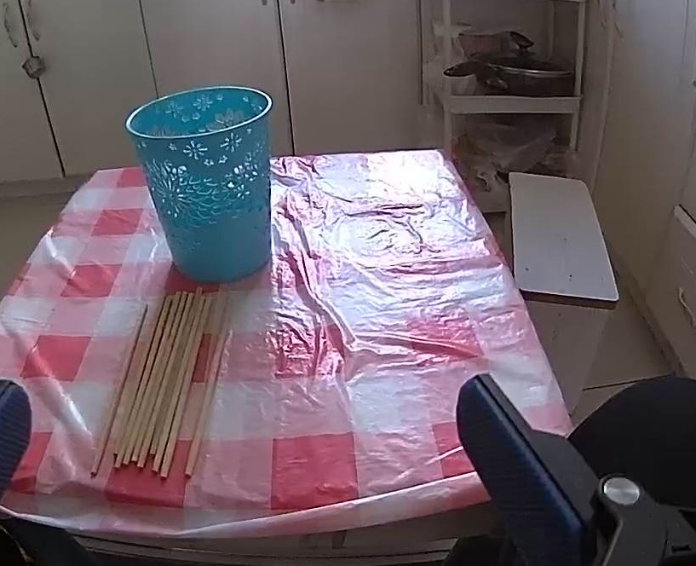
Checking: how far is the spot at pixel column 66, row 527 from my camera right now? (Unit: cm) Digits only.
28.2

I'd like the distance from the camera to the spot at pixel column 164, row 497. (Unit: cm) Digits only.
30.2

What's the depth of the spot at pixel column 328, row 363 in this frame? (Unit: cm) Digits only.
40.5

